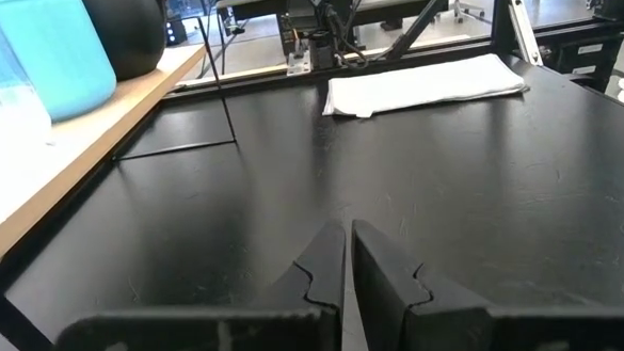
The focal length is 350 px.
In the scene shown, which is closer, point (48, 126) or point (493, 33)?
point (48, 126)

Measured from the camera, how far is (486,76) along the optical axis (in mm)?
568

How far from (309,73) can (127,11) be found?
17.48 inches

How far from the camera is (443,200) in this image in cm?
34.9

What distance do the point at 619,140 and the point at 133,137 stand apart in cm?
71.9

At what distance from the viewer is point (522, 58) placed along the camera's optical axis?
2.129 ft

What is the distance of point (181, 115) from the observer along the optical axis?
2.238 ft

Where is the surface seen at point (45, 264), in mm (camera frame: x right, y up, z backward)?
(-291, -97, -375)

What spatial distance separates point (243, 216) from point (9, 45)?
9.57 inches

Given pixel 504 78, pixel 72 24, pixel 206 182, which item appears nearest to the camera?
pixel 72 24

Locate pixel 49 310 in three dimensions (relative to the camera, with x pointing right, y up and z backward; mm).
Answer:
(-242, -125, -317)

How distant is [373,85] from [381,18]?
609mm

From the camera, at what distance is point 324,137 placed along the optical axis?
50.7 centimetres

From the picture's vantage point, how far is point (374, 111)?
0.540 metres

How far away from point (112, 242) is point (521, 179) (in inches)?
17.57

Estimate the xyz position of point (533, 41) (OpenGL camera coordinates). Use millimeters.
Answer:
(410, 248, -626)

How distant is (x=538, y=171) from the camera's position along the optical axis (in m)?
0.359

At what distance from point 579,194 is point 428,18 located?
1.655 ft

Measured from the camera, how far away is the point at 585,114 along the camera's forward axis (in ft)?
1.431

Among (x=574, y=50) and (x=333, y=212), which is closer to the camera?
(x=333, y=212)

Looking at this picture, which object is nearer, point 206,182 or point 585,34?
point 206,182

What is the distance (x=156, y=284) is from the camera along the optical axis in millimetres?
323

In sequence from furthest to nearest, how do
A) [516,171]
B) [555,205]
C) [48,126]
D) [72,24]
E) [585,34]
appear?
[585,34] → [516,171] → [555,205] → [72,24] → [48,126]
